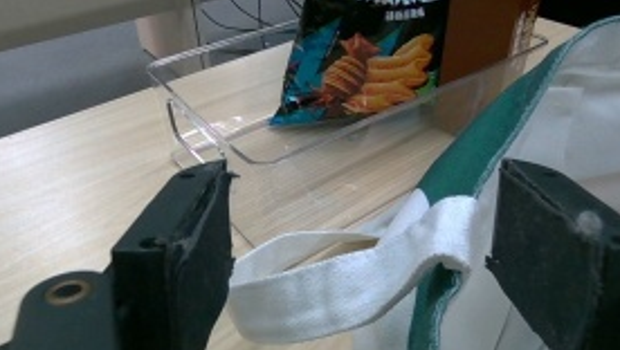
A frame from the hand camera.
How far does the camera sit from the white strap at (344, 279)? Answer: I'd say 11.2 centimeters.
Checking: how far is the point at (272, 131) from my camera right now? Answer: I'd say 44.1 centimeters.
distance from the white strap at (344, 279) to the point at (308, 1)? Answer: About 28.8 centimeters, straight-line.
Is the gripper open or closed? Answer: It's open.
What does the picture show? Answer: Two black gripper jaws are on either side of a white fabric strap on a white and green cloth item, with a clear plastic bin holding a snack bag on a wooden table behind.
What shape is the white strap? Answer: It forms a curved loop.
